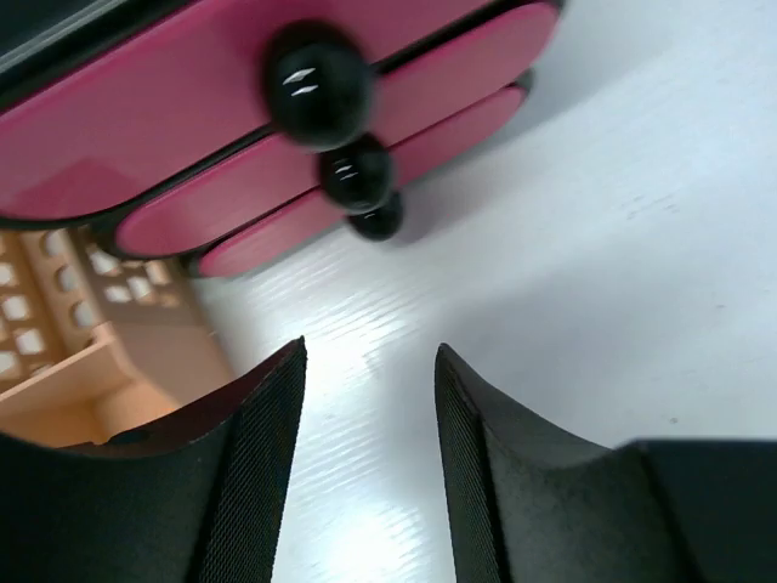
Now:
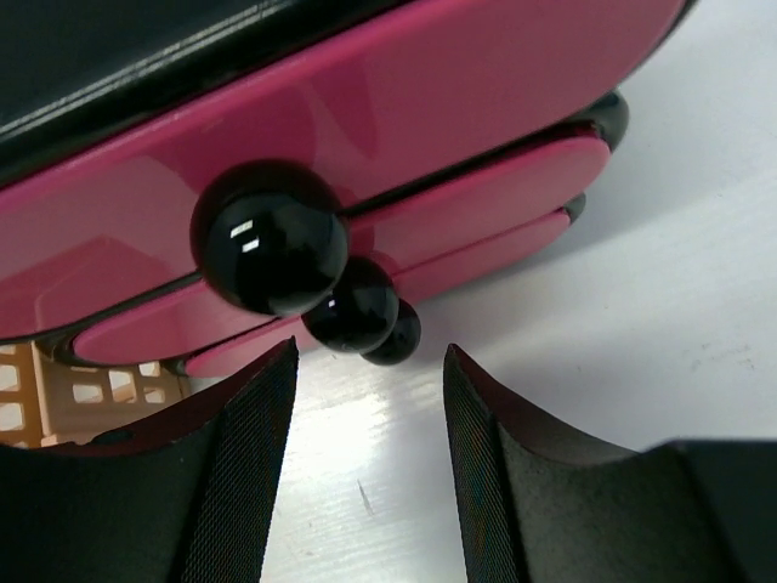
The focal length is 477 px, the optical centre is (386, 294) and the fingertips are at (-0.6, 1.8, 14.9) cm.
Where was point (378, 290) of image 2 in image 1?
[381, 155]
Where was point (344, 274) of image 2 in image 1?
[356, 140]
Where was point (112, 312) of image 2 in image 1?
[154, 193]
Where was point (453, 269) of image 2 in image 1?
[429, 148]
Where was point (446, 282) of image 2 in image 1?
[423, 164]
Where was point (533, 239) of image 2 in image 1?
[494, 118]
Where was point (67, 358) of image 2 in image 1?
[111, 248]
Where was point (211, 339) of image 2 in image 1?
[221, 232]
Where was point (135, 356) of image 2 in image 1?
[163, 248]
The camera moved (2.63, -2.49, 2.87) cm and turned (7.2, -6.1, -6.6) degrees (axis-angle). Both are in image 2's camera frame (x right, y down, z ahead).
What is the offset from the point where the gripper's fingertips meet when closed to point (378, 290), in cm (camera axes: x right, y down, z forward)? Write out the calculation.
Same point in image 1: (381, 155)
Lens distortion: small
Without the rotation = (381, 155) rotated by (-7.2, 6.1, 6.6) degrees = (444, 221)
Disparity in y = 221 - 290 = -69 px
Pixels from centre = 221 - 294 = -73 px
Depth = (focal length * move down - pixels from centre * move ahead) / disparity = (477 * (-2.49) - (-73) * 2.87) / (-69) = (-1187.73 - (-209.51)) / (-69) = -978.22 / (-69) = 14.2 cm
Right of the camera = (x - centre x) * depth / focal length = (378 - 386) * 14.2 / 477 = -0.2 cm
Down from the camera = (y - centre y) * depth / focal length = (290 - 294) * 14.2 / 477 = -0.1 cm
Offset = (right, down, depth) - fingertips = (-0.2, -0.1, 14.2) - (-0.6, 1.8, 14.9) = (0.4, -1.9, -0.7) cm
Between the fingers? maybe
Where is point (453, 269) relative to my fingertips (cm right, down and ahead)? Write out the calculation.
Same point in image 1: (429, 148)
Lens distortion: small
Without the rotation = (429, 148) rotated by (-7.2, 6.1, 6.6) degrees = (492, 218)
Disparity in y = 218 - 269 = -51 px
Pixels from centre = 218 - 294 = -76 px
Depth = (focal length * move down - pixels from centre * move ahead) / disparity = (477 * (-2.49) - (-76) * 2.87) / (-51) = (-1187.73 - (-218.12)) / (-51) = -969.61 / (-51) = 19.0 cm
Right of the camera = (x - centre x) * depth / focal length = (453 - 386) * 19.0 / 477 = 2.7 cm
Down from the camera = (y - centre y) * depth / focal length = (269 - 294) * 19.0 / 477 = -1.0 cm
Offset = (right, down, depth) - fingertips = (2.7, -1.0, 19.0) - (-0.6, 1.8, 14.9) = (3.3, -2.8, 4.1) cm
Between the fingers? no
